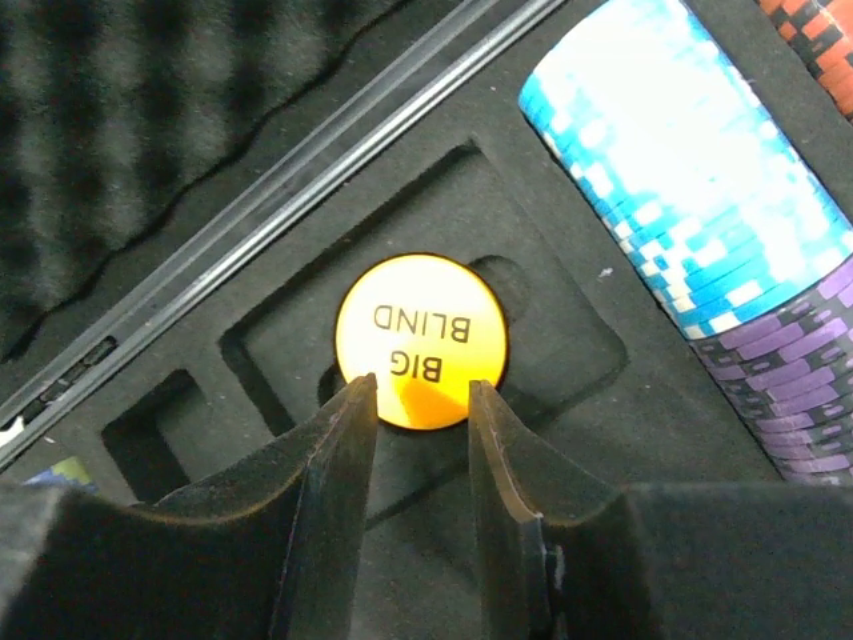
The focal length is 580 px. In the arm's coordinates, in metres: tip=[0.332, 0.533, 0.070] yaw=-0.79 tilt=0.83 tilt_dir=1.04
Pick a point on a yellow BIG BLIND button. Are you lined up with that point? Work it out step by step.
Yellow BIG BLIND button: pixel (421, 326)
Going straight down, the gripper lands at: (432, 382)
Offset right in the picture ≈ -0.003 m
Offset up in the picture ≈ 0.016 m
Picture right, in the arm's axes = (cos(yaw), sin(yaw)) = (cos(-0.79), sin(-0.79)) = (0.704, -0.710)
Picture up, in the arm's axes = (-sin(yaw), cos(yaw)) = (0.710, 0.704)
Move = offset right · picture right + offset up · picture up = -0.003 · (0.704, -0.710) + 0.016 · (0.710, 0.704) = (0.009, 0.013) m
Target = tip + move = (0.332, 0.533) + (0.009, 0.013) = (0.341, 0.546) m
Distance to move = √(0.009² + 0.013²) = 0.016 m
Lined up (within 0.02 m)? 0.016 < 0.02, so yes
